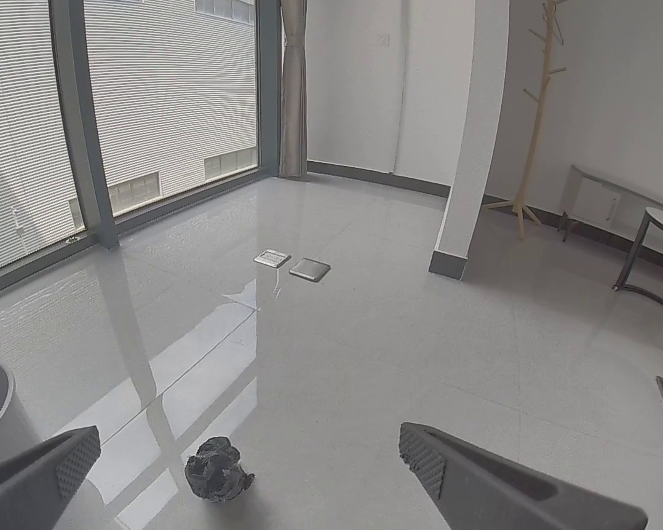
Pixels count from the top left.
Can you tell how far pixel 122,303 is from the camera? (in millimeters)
Around 894 mm.
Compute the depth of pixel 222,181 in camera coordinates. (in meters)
Close to 1.981 m.
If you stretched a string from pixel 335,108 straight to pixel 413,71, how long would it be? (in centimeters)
About 63.8 cm.
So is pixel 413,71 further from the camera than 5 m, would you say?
no
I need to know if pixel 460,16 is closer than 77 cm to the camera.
no
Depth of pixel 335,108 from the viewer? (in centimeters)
234.6 cm or so.
